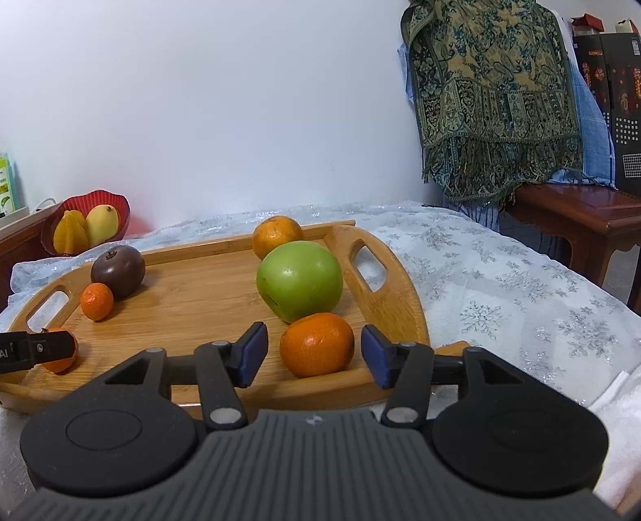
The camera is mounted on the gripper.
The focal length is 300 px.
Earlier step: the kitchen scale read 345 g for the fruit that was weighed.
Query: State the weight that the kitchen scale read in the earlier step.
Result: The scale read 345 g.
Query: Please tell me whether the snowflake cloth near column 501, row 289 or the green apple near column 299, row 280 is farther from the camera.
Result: snowflake cloth
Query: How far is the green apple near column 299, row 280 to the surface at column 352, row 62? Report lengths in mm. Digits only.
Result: 634
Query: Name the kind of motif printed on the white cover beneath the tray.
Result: snowflakes
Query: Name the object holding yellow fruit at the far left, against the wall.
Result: a red bowl
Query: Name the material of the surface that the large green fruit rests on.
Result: wood
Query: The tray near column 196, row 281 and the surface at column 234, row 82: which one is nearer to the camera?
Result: tray near column 196, row 281
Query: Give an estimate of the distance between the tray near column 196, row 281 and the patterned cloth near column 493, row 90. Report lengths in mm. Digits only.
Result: 750
